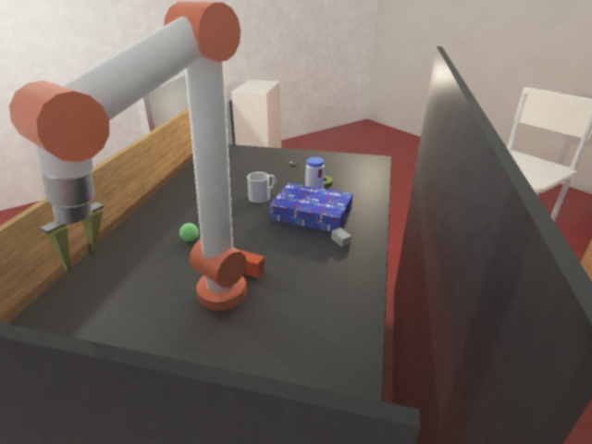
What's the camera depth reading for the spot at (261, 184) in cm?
133.9
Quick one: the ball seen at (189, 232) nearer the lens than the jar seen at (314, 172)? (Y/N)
Y
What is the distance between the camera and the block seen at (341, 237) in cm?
114.4
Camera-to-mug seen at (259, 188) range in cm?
134.5
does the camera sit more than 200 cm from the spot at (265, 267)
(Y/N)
N
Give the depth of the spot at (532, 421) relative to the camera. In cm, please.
37.7
